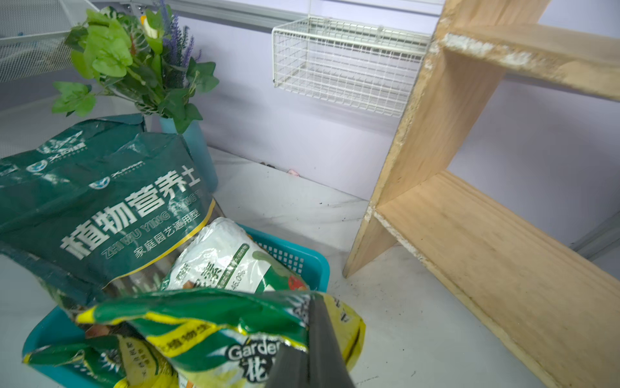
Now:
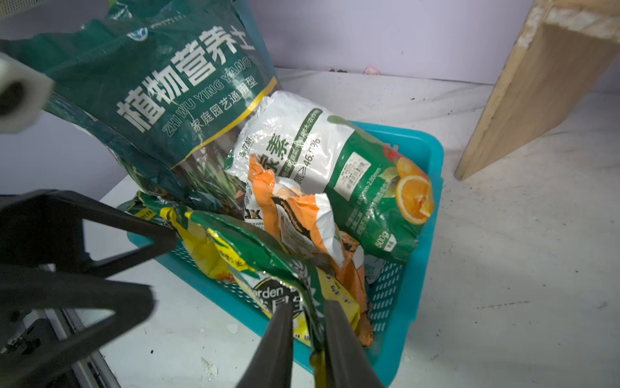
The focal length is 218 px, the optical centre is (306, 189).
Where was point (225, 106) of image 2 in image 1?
[169, 233]
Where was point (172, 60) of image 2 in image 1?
[126, 199]
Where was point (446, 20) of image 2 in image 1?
[342, 158]
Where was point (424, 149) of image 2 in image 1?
[319, 266]
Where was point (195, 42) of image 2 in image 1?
[150, 185]
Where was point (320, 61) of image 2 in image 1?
[253, 153]
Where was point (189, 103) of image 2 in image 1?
[135, 233]
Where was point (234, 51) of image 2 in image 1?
[183, 190]
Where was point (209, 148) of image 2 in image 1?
[146, 269]
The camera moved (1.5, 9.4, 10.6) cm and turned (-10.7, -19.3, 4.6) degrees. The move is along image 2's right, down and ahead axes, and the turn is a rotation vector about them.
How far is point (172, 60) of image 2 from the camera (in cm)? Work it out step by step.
Same point in image 1: (126, 199)
Lens distortion: small, but non-square pixels can throw off triangulation
Estimated depth ≈ 22.4 cm
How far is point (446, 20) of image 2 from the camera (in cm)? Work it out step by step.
Same point in image 1: (342, 158)
Lens distortion: small, but non-square pixels can throw off triangulation
Estimated depth ≈ 40.3 cm
